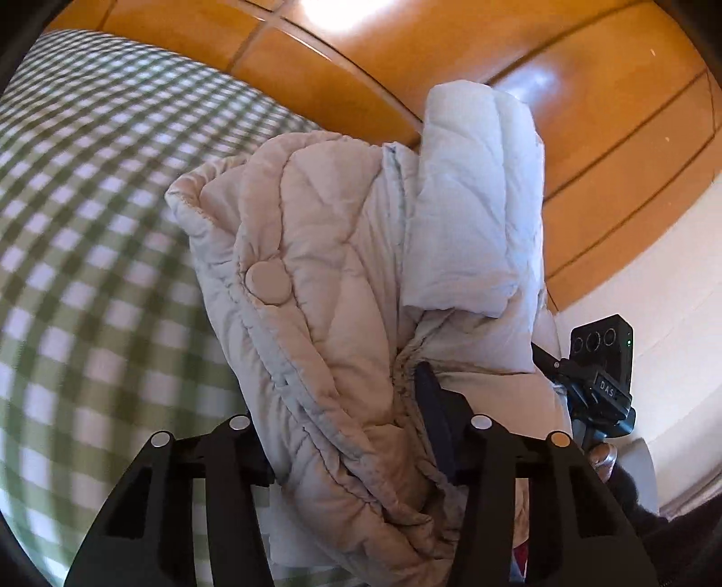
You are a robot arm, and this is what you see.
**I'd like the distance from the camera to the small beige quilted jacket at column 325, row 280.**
0.101 metres

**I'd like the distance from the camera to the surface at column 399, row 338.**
0.115 metres

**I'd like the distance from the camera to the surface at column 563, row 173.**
0.510 metres

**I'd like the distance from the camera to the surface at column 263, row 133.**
0.274 metres

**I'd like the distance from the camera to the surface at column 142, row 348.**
0.099 metres

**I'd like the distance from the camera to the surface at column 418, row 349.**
0.111 metres

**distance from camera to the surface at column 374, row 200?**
0.123 metres

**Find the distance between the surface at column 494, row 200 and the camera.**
0.107 metres

